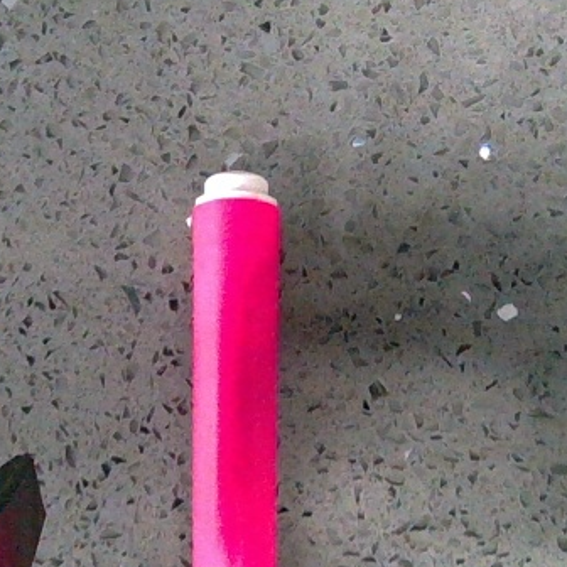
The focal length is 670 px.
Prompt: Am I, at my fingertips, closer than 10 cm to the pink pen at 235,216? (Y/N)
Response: Y.

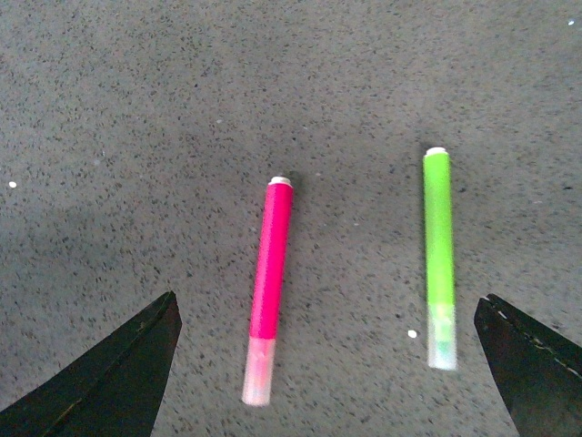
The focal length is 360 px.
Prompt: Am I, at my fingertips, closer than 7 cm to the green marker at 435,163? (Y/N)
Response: N.

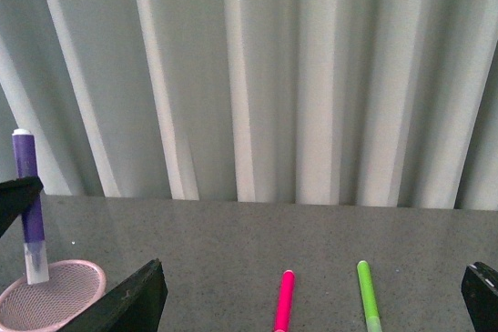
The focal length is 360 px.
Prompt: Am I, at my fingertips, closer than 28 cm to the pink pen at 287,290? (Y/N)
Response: N.

